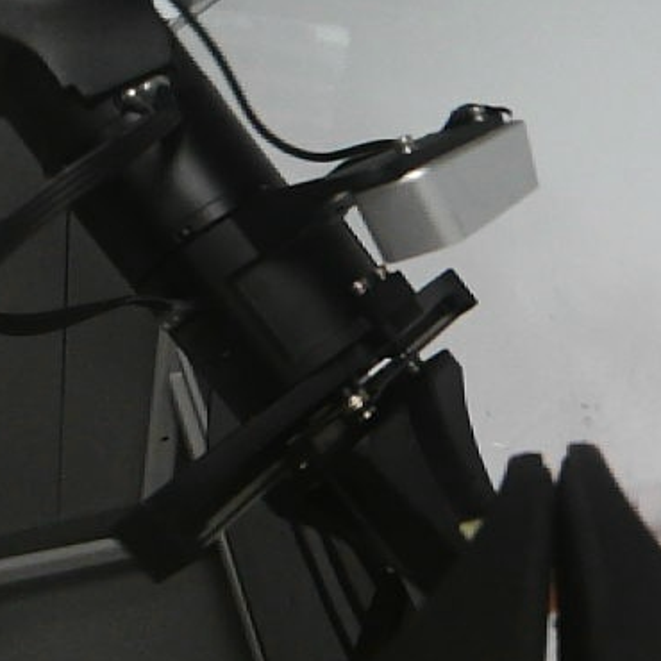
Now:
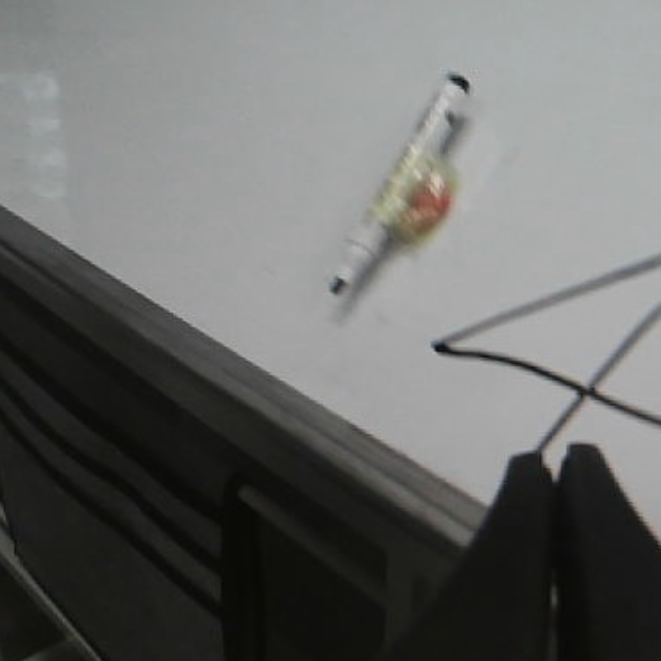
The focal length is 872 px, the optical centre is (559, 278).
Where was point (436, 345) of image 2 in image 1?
hidden
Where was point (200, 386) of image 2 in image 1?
hidden
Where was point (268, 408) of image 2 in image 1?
hidden
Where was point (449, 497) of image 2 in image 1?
out of view
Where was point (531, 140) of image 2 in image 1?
out of view
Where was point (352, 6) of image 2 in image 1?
[639, 141]
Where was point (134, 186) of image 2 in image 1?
hidden
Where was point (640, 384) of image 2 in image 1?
out of view
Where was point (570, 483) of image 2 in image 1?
on the gripper
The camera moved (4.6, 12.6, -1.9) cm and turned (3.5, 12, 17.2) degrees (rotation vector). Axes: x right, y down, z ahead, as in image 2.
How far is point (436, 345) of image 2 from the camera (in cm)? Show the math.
Same point in image 1: hidden, so can't triangulate
Depth by eye ≈ 38.5 cm
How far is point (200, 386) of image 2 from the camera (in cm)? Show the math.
Same point in image 1: hidden, so can't triangulate
Depth by eye ≈ 43.5 cm
